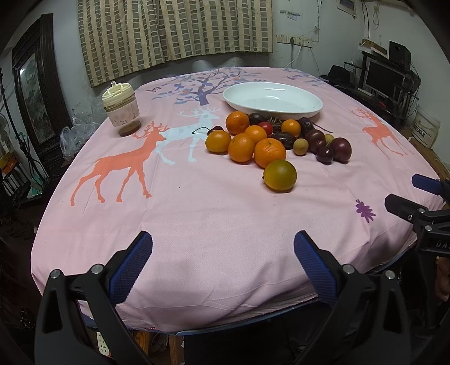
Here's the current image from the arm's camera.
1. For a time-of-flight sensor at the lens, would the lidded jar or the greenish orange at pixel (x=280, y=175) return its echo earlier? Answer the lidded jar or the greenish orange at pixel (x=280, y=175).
the greenish orange
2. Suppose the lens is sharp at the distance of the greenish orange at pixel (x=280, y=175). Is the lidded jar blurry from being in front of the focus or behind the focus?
behind the focus
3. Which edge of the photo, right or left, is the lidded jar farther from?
right
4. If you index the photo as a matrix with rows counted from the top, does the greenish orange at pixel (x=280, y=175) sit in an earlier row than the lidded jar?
no
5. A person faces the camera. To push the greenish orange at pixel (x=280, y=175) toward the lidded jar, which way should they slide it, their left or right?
right
